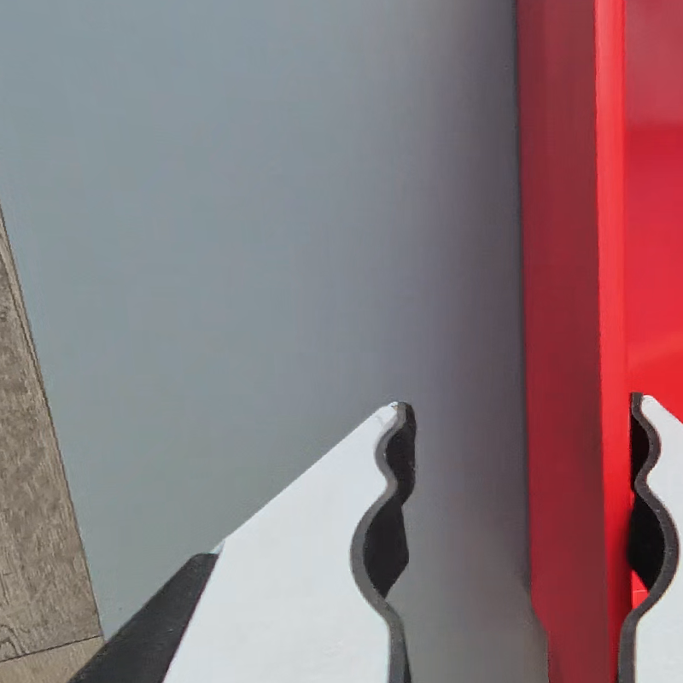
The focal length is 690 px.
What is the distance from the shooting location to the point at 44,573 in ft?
3.089

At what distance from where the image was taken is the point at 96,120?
20.9 cm

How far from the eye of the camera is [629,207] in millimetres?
202

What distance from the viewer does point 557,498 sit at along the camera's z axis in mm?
148

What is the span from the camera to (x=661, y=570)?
0.086 metres

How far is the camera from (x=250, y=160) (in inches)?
8.20

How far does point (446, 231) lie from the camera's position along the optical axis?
0.207m

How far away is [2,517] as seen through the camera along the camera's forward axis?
0.946 metres
